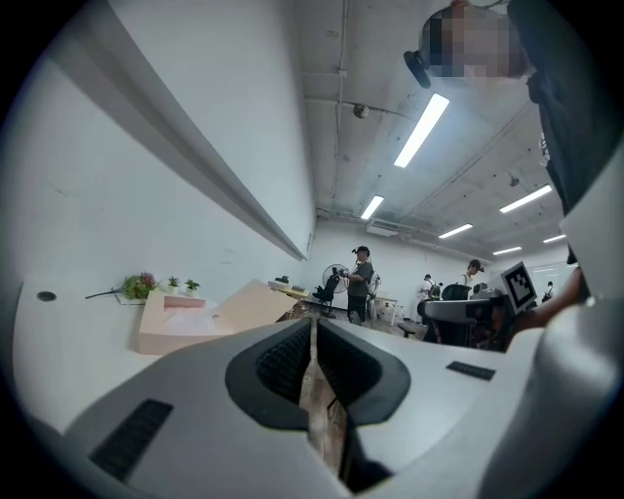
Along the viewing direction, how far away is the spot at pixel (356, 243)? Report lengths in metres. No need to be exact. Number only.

5.2

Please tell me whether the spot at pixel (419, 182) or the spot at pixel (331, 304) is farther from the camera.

spot at pixel (331, 304)

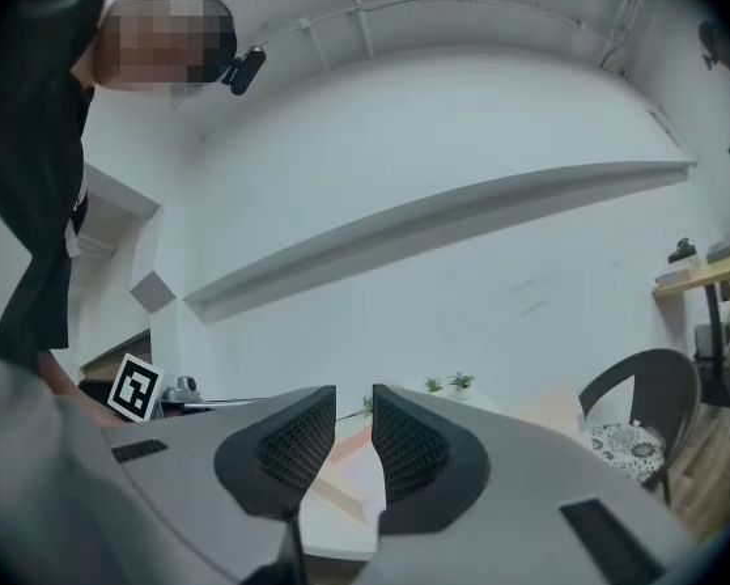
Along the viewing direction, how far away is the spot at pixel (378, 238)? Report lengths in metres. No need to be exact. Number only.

0.9

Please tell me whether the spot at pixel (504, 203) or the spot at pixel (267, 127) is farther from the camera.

spot at pixel (267, 127)

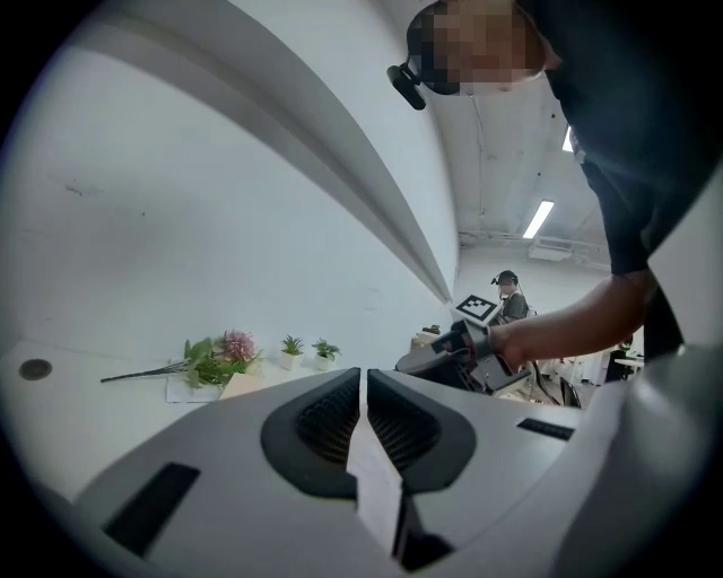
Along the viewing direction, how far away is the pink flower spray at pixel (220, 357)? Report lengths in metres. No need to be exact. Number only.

0.3

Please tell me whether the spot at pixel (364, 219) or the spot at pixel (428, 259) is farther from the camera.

spot at pixel (428, 259)

